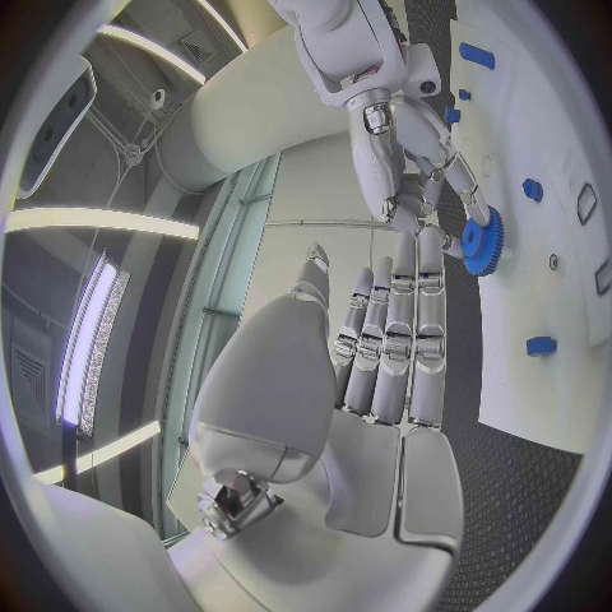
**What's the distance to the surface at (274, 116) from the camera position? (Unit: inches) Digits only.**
44.8

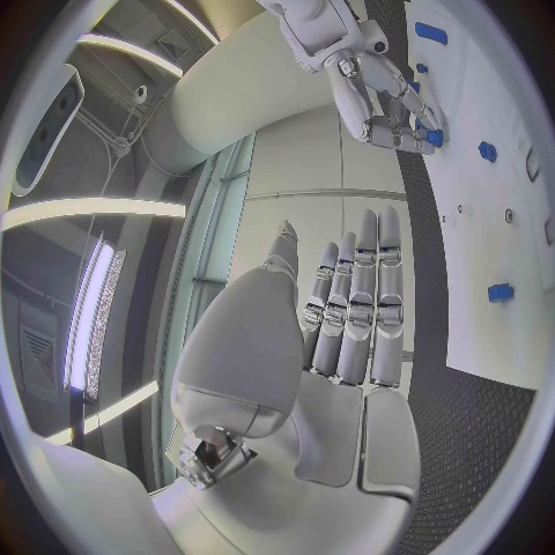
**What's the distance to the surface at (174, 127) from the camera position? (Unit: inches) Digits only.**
44.4

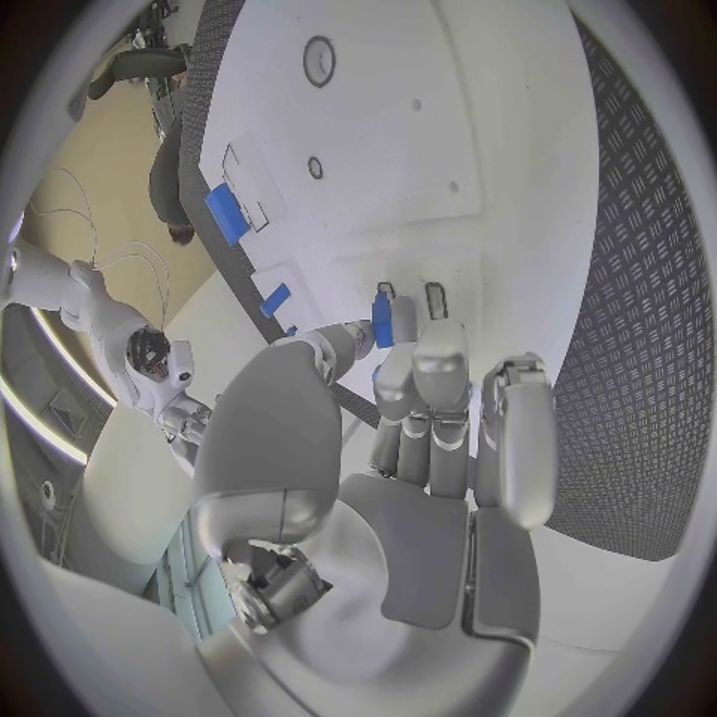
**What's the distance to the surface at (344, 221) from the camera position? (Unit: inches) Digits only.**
4.6

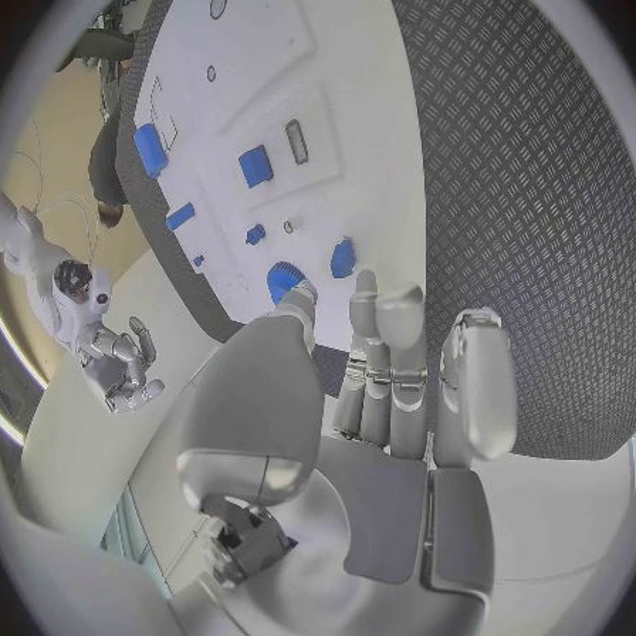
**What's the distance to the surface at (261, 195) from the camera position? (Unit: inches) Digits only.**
6.2

